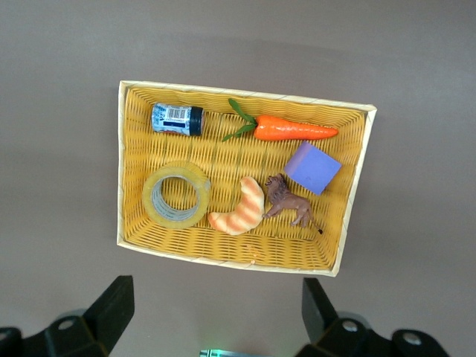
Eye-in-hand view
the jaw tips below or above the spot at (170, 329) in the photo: above
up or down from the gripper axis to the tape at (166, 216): down
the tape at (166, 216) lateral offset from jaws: left: 11 cm
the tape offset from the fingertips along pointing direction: 33 cm
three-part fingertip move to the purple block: right: 13 cm, then up: 4 cm, then forward: 30 cm
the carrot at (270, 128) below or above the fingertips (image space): above
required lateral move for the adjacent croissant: right
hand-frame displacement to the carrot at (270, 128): right: 6 cm, then up: 11 cm, then forward: 32 cm
